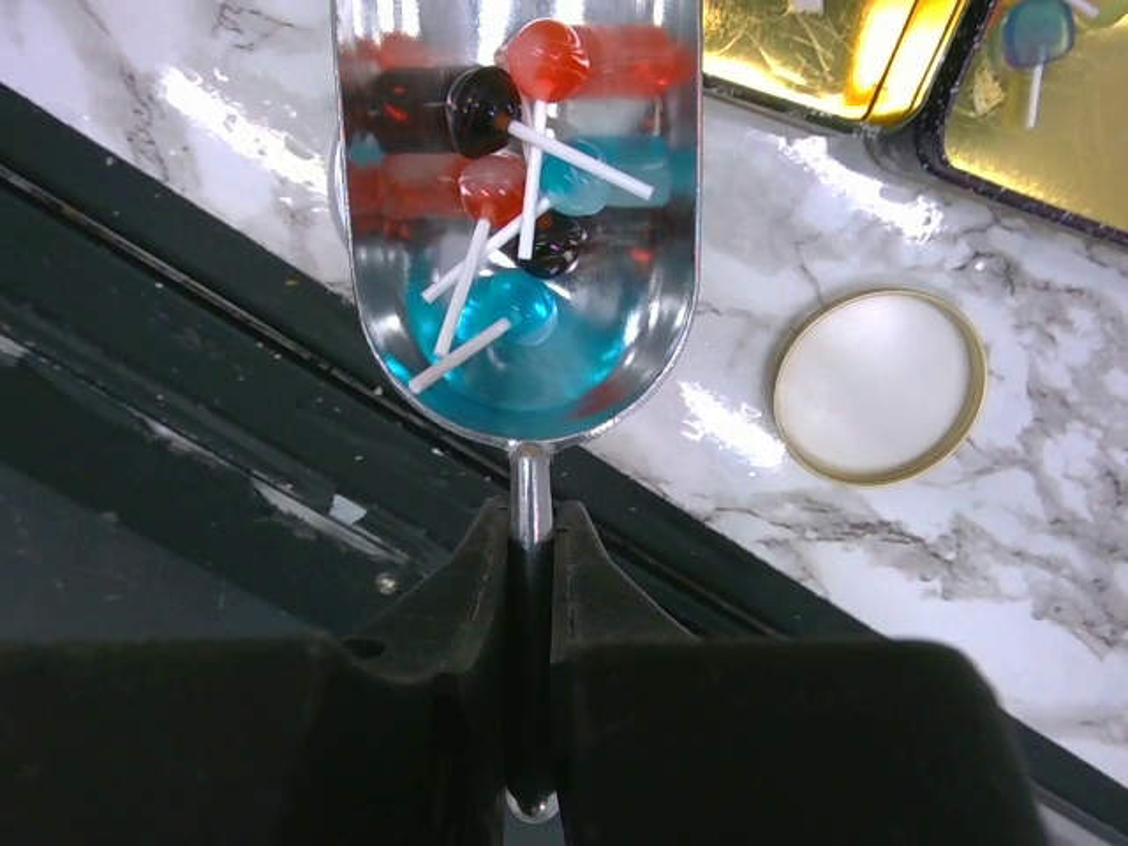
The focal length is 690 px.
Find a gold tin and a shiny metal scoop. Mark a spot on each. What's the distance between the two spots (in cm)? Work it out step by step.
Gold tin: pixel (957, 432), depth ~ 29.3 cm
Shiny metal scoop: pixel (538, 395), depth ~ 11.8 cm
Gap in the image plane ~ 17.2 cm
Depth gap = 29.3 - 11.8 = 17.5 cm
Distance = sqrt(gap in the image plane**2 + depth gap**2) = sqrt(17.2**2 + 17.5**2) = 24.5 cm
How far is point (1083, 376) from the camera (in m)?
0.29
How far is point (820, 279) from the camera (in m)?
0.28
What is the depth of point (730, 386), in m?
0.30
